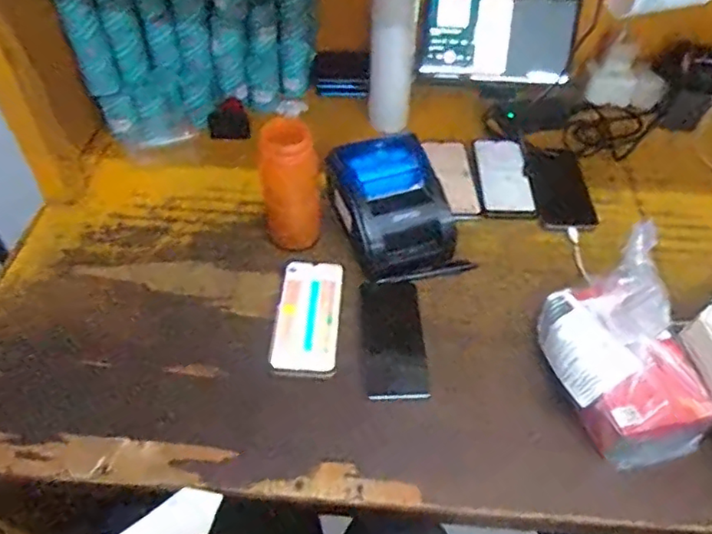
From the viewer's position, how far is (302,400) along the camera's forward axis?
66.7 centimetres

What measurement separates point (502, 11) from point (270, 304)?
0.627 metres

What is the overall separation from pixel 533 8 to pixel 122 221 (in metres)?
0.732

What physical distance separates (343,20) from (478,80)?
0.252m

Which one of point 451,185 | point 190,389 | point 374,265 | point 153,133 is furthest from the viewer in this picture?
point 153,133

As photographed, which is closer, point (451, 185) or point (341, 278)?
point (341, 278)

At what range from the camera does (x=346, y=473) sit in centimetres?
60.5

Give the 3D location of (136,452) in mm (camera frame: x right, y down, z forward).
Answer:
(-227, 192, 609)

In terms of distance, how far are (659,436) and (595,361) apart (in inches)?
3.69

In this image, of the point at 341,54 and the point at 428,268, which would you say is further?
the point at 341,54

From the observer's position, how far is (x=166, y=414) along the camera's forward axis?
655 mm

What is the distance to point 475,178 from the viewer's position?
2.895ft

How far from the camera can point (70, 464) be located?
59.8 cm

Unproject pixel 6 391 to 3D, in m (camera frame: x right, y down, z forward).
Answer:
(-0.396, 0.141, 0.668)

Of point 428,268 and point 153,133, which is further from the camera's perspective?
point 153,133

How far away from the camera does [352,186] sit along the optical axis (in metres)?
0.776

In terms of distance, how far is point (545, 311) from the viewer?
0.672 m

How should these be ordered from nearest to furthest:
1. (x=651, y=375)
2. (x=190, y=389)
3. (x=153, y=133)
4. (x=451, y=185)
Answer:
(x=651, y=375) < (x=190, y=389) < (x=451, y=185) < (x=153, y=133)

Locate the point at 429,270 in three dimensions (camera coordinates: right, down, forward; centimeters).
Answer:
(9.5, 0.4, 76.6)

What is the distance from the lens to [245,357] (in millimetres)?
687

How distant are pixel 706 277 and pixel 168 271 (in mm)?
734

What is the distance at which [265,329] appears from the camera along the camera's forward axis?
70.7cm

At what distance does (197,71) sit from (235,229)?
30.8 cm
